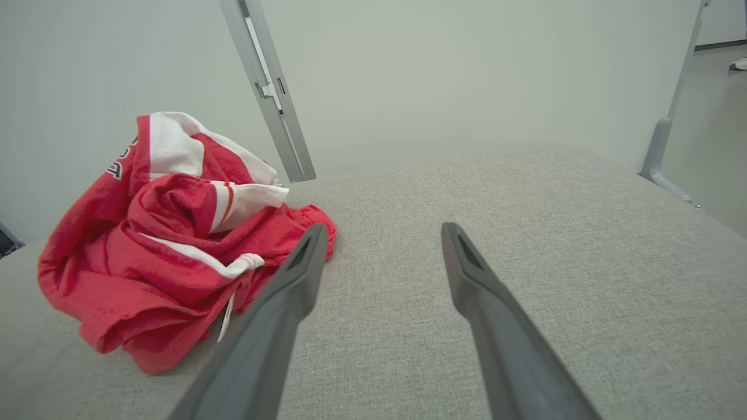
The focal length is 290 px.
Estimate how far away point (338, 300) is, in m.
0.244
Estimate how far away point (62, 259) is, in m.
0.197
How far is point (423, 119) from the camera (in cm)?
71.9
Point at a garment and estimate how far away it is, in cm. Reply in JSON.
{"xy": [177, 235], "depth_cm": 20.9}
